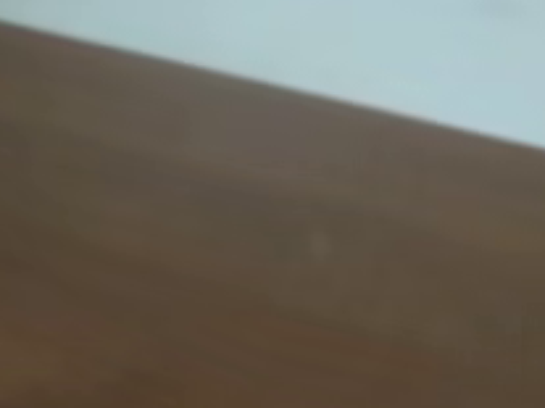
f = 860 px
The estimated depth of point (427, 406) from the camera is 38.5 cm.
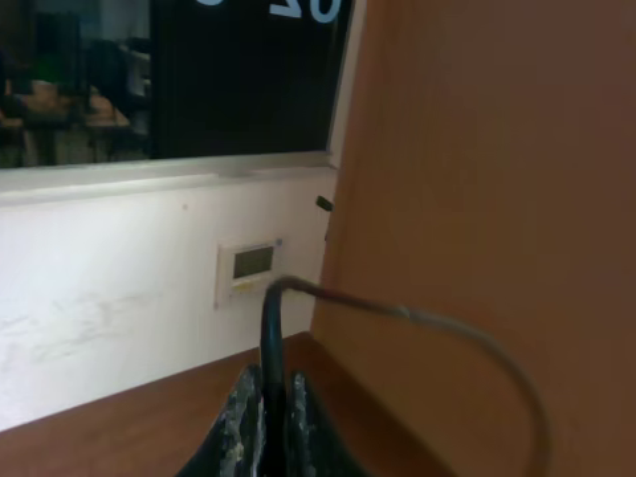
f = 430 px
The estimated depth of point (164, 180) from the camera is 62.2 cm.
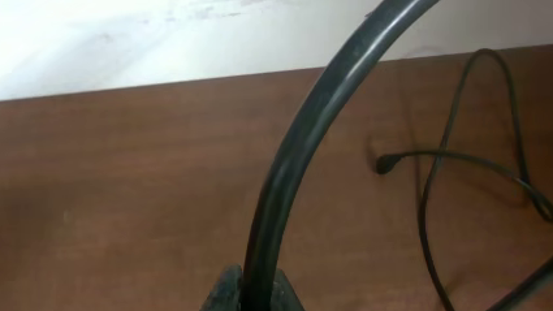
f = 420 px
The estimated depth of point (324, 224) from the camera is 50.1 cm.
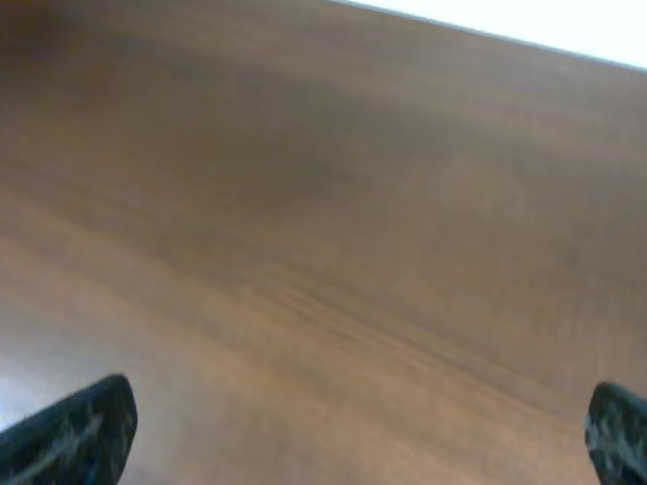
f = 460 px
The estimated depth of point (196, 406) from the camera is 43.1 cm.
